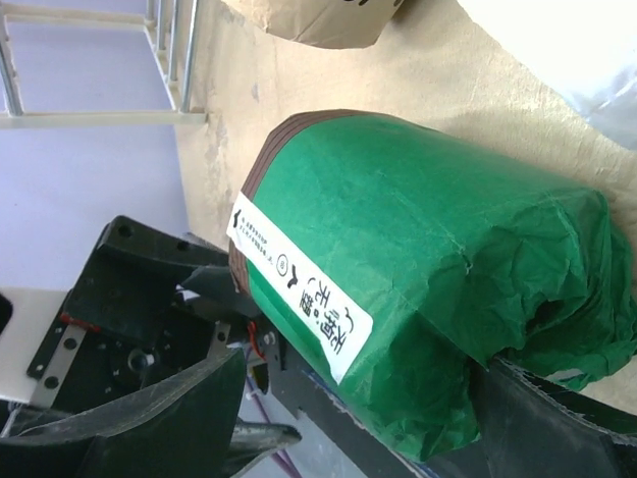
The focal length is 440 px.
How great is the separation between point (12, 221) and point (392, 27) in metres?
0.634

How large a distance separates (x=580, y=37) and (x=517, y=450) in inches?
3.38

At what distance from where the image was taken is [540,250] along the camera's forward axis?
10.6 centimetres

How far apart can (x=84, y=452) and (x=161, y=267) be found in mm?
204

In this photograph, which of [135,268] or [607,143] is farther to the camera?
[135,268]

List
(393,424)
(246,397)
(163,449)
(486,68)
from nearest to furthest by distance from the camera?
(163,449) → (393,424) → (486,68) → (246,397)

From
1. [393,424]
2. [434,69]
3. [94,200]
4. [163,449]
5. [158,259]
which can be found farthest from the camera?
[94,200]

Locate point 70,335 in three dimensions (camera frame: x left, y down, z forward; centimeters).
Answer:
(12.6, 5.0, 23.7)

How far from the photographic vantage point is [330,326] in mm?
123

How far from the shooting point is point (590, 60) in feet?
0.208

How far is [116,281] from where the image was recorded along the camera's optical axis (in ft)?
0.837

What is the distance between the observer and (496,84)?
189 mm

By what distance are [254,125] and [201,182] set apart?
0.230 metres

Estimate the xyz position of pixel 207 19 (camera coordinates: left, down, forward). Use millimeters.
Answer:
(120, -239, 496)

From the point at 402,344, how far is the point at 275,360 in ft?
1.248

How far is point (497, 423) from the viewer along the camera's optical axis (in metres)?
0.109

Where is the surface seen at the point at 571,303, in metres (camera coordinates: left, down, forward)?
(-0.068, 0.017, 0.113)

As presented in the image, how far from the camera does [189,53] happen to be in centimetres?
48.7

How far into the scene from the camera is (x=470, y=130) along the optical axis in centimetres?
20.6

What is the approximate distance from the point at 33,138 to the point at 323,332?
68.3 centimetres

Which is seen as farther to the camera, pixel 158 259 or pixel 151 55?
pixel 151 55

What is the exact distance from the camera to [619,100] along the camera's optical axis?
6.6cm

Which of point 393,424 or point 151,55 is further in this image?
point 151,55
